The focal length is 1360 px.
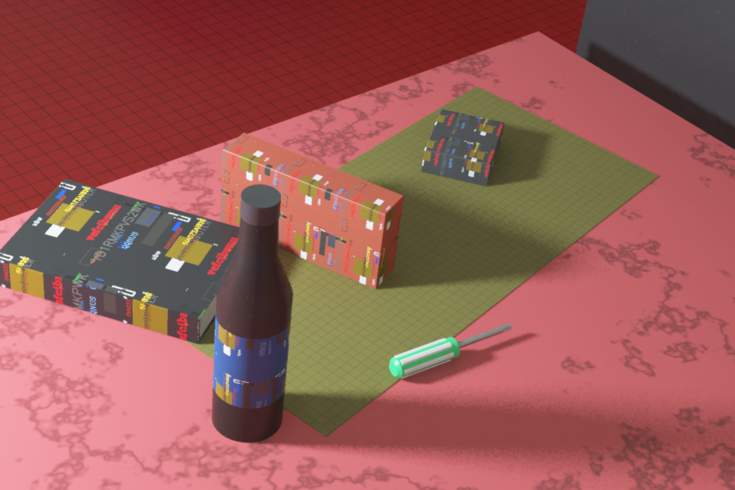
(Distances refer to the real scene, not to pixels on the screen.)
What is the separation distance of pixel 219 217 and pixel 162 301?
0.18 m

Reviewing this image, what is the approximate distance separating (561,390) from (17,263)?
503 mm

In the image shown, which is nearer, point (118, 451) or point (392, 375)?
point (118, 451)

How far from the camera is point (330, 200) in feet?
4.17

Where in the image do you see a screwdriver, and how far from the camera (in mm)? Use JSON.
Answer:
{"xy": [436, 353], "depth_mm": 1211}

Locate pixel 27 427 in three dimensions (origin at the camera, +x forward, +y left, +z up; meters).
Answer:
(1.116, 0.279, -0.150)

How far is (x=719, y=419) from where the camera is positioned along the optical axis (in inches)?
47.48

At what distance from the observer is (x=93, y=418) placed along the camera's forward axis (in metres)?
1.13

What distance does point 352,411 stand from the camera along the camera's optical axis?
1168 millimetres

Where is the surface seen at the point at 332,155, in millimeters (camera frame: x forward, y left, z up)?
(1476, 38, 97)

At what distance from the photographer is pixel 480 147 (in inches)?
57.63

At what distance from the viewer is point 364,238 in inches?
50.17

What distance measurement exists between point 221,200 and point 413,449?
34.7 centimetres

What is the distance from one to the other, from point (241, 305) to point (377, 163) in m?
0.46

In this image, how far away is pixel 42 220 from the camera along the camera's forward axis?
1.29 m

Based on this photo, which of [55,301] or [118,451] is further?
[55,301]

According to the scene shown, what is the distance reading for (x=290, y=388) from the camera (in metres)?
1.18

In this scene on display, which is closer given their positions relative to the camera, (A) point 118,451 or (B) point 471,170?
(A) point 118,451

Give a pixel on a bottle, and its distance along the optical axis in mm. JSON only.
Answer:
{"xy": [253, 325], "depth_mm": 1049}
